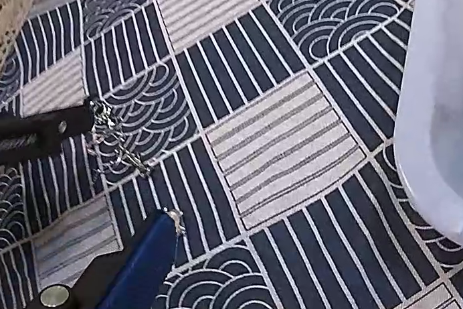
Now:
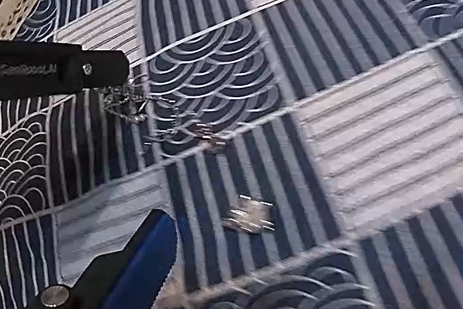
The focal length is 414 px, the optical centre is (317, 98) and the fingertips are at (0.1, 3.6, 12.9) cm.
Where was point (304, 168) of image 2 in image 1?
[211, 182]
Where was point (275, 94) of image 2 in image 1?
[189, 124]
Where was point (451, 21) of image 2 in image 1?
[337, 39]
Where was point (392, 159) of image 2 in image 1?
[280, 167]
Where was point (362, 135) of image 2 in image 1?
[257, 150]
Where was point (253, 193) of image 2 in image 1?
[173, 207]
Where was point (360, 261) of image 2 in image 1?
[256, 253]
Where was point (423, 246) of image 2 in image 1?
[306, 237]
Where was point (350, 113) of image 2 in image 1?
[247, 132]
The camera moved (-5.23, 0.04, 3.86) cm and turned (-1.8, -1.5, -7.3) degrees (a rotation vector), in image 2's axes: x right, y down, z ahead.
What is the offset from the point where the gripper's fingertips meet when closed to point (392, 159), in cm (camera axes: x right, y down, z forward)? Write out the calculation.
Same point in image 1: (280, 167)
Lens distortion: small
Corrected for the turn = (280, 167) rotated by (1.8, 1.5, 7.3) degrees = (283, 149)
Parallax in x = 283 - 392 = -109 px
Pixels from centre = 283 - 317 = -34 px
Depth = (focal length × move right - pixels from centre × move ahead) / parallax = (414 × (-5.23) - (-34) × 3.86) / (-109) = (-2165.22 - (-131.24)) / (-109) = -2033.98 / (-109) = 18.7 cm
Right of the camera = (x - centre x) × depth / focal length = (392 - 317) × 18.7 / 414 = 3.4 cm
Down from the camera = (y - centre y) × depth / focal length = (159 - 98) × 18.7 / 414 = 2.8 cm
From the fingertips = (right, down, depth) - fingertips = (3.4, 2.8, 18.7) - (0.1, 3.6, 12.9) = (3.3, -0.8, 5.8) cm
If I closed now, would that point be between the fingertips? no
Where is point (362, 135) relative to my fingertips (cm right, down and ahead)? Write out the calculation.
Same point in image 1: (257, 150)
Lens distortion: small
Corrected for the turn = (257, 150) rotated by (1.8, 1.5, 7.3) degrees = (263, 129)
Parallax in x = 263 - 362 = -99 px
Pixels from centre = 263 - 317 = -54 px
Depth = (focal length × move right - pixels from centre × move ahead) / parallax = (414 × (-5.23) - (-54) × 3.86) / (-99) = (-2165.22 - (-208.44)) / (-99) = -1956.78 / (-99) = 19.8 cm
Right of the camera = (x - centre x) × depth / focal length = (362 - 317) × 19.8 / 414 = 2.2 cm
Down from the camera = (y - centre y) × depth / focal length = (135 - 98) × 19.8 / 414 = 1.8 cm
From the fingertips = (right, down, depth) - fingertips = (2.2, 1.8, 19.8) - (0.1, 3.6, 12.9) = (2.1, -1.8, 6.9) cm
If I closed now, would that point be between the fingertips? no
